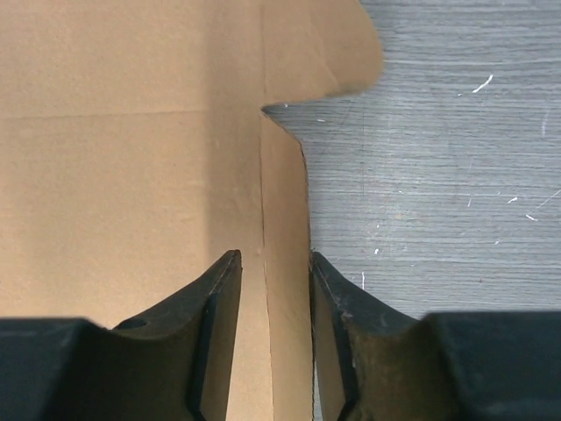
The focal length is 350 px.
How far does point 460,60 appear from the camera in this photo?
18.1 cm

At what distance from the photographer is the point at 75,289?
0.773 ft

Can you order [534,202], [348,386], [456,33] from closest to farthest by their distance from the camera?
[348,386]
[456,33]
[534,202]

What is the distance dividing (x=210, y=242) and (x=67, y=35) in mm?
139

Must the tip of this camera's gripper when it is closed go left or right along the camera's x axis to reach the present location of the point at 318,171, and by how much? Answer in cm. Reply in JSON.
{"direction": "right", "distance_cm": 2.8}

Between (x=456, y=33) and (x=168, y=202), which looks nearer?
(x=456, y=33)

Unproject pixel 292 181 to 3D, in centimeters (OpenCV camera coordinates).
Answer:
(1.0, -1.9, 20.4)

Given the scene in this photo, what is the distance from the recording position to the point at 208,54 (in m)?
0.18

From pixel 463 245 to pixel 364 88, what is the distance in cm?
11.9

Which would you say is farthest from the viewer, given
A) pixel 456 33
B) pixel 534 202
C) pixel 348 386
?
pixel 534 202

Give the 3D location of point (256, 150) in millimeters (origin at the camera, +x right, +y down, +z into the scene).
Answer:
(-11, -37, 201)

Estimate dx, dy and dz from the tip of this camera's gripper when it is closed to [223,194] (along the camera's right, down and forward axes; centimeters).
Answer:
(-3.0, -3.0, 6.1)

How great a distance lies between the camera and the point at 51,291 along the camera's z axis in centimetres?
23.7

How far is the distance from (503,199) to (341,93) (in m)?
0.12

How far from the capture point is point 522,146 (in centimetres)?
19.6

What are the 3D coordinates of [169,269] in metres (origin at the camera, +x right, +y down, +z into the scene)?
(-0.070, 0.037, 0.228)

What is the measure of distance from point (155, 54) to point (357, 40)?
4.25 inches

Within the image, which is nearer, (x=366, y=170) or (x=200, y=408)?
(x=200, y=408)

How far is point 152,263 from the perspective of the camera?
227mm

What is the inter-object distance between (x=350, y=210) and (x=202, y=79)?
11.5 centimetres

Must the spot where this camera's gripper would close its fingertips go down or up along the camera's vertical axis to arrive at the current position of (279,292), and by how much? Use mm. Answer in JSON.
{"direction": "down", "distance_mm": 31}

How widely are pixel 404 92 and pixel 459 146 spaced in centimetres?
4.6

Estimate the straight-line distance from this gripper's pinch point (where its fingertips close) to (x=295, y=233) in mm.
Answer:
60

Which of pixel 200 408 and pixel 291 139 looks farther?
pixel 291 139

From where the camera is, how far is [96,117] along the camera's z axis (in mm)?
198

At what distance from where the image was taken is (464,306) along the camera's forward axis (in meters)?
0.24

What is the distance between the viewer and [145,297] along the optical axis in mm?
236
